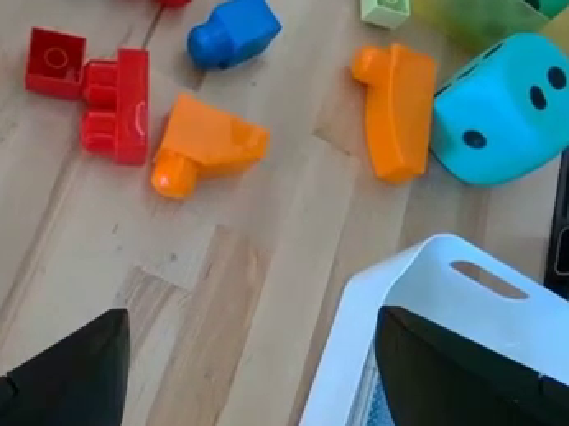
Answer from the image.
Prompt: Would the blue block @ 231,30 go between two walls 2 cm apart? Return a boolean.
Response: False

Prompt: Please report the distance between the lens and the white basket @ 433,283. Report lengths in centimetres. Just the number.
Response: 35.4

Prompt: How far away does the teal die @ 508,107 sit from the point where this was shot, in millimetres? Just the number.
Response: 351

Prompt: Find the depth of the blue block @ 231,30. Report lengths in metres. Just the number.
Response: 0.344

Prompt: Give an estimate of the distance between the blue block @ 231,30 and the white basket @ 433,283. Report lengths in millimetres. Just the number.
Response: 213

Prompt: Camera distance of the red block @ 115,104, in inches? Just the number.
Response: 12.7

